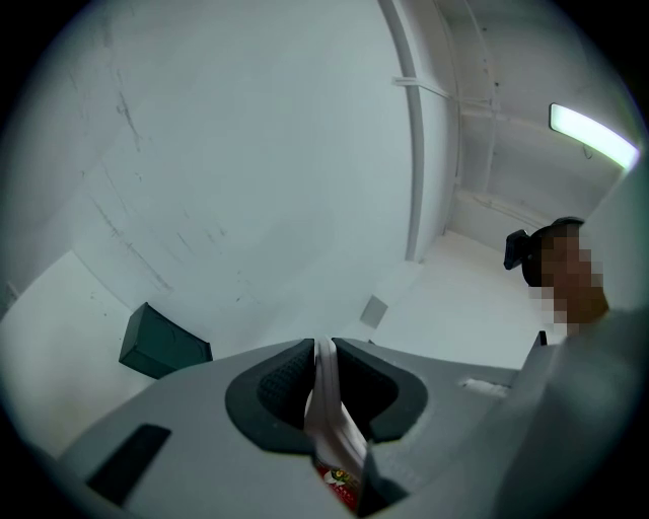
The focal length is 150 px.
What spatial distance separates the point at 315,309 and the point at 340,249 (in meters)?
0.322

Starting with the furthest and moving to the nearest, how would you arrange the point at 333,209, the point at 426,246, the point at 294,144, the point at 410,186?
the point at 426,246
the point at 410,186
the point at 333,209
the point at 294,144

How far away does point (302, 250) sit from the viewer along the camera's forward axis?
1.788 ft

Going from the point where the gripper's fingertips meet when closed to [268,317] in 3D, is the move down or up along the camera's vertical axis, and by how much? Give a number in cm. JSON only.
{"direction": "down", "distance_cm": 17.2}

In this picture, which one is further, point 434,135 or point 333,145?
point 434,135

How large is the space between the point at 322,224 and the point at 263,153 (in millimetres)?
305

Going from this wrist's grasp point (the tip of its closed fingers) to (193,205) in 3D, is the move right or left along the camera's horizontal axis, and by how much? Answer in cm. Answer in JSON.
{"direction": "left", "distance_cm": 31.2}

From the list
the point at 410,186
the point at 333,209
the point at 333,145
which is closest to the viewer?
the point at 333,145

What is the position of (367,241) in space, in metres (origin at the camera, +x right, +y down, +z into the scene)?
(0.228, -0.101, 0.791)

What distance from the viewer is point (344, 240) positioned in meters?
0.666

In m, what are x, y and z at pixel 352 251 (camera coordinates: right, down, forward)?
(0.136, -0.043, 0.741)

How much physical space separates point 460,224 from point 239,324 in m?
2.416

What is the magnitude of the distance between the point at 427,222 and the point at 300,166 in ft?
3.979

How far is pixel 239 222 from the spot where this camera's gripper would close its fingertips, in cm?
38.1

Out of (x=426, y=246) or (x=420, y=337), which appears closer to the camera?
(x=420, y=337)

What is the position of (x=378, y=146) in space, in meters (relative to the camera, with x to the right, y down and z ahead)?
(0.238, -0.504, 0.562)

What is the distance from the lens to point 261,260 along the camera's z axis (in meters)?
0.454

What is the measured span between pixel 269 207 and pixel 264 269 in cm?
19.5

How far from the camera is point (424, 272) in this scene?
136.7 cm

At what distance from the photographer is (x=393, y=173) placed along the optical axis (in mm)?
705

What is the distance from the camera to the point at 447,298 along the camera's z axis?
1.126 m

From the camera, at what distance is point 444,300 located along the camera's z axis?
112.3cm

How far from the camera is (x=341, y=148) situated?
461mm

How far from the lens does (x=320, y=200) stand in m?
0.504

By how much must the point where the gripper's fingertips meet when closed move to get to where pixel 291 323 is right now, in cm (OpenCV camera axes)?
(-16.0, 23.8, 55.8)

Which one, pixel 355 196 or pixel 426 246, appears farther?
pixel 426 246

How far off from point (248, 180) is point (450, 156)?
1.774 meters
